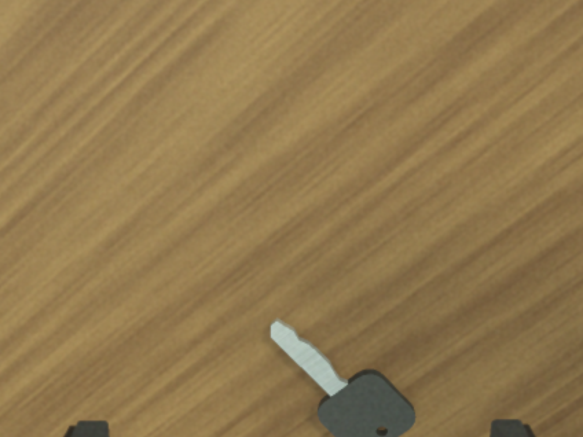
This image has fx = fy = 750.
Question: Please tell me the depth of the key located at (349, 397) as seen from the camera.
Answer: 255 mm

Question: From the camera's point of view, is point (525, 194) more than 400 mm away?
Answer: No

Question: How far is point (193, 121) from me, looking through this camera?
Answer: 225 mm

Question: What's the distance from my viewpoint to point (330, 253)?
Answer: 239 mm

